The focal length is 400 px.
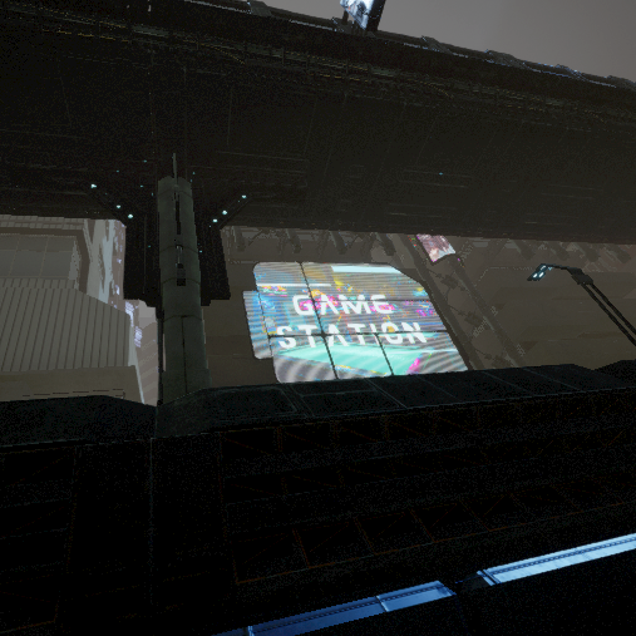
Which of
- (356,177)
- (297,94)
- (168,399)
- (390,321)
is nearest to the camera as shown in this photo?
(168,399)

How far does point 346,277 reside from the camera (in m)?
20.9

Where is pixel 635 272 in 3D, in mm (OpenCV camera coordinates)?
(26000, -3528, 35182)

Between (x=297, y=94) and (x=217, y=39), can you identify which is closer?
(x=217, y=39)

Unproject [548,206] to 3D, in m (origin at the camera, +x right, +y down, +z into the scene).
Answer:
(8.90, -4.24, 16.59)

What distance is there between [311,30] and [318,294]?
1064 centimetres

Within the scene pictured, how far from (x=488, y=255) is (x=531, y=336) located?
689cm

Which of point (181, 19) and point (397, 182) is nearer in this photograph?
point (181, 19)

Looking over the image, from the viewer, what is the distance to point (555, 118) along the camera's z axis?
13735 mm

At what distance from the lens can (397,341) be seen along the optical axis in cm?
1864

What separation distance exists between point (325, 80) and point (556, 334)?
19.9m

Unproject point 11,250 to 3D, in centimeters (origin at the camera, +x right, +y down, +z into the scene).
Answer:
(-1843, -402, 2342)

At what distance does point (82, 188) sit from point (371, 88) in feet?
26.5

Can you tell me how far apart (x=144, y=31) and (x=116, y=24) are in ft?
1.99

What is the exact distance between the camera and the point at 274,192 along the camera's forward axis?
12039 mm

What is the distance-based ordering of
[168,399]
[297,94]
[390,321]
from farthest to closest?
[390,321] → [297,94] → [168,399]

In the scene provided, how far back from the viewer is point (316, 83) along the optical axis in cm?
1110

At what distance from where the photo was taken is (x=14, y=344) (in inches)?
738

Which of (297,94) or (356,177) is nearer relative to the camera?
(297,94)

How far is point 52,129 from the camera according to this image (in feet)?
32.9

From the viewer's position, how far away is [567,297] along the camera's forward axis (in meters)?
27.7

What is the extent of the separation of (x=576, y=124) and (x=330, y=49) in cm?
870

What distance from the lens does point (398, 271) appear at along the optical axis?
2232 cm
